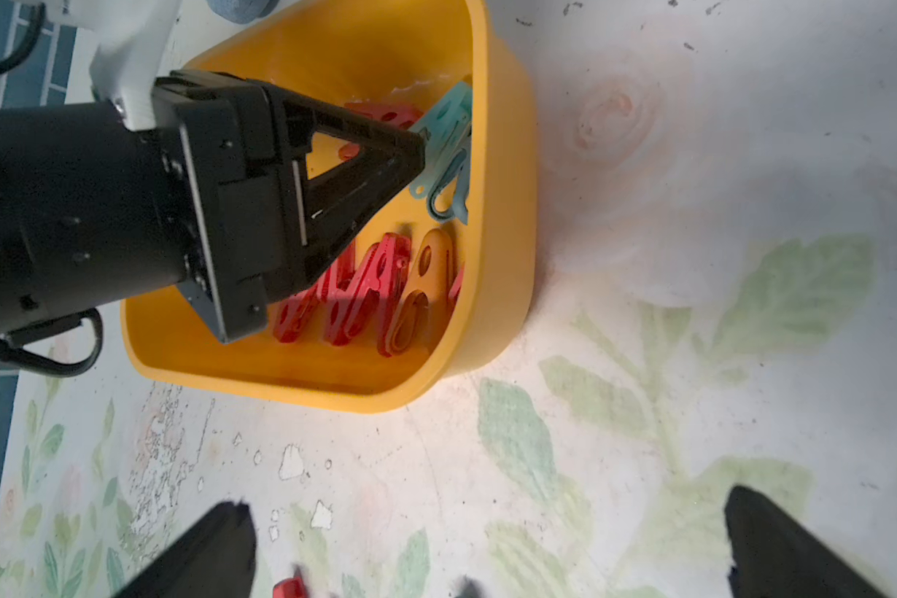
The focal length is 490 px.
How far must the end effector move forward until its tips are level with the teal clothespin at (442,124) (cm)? 15.0 cm.
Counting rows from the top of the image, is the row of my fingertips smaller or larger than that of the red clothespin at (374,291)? Larger.
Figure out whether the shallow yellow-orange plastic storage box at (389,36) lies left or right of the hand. Left.
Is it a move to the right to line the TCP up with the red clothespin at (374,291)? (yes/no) No.
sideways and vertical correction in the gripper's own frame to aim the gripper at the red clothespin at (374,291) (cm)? 5.3 cm left, 5.1 cm down.
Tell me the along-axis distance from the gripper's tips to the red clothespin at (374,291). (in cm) 15.3 cm.
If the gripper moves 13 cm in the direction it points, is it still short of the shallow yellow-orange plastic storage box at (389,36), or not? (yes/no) Yes.
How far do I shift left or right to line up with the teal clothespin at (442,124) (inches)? 0.6 in left.
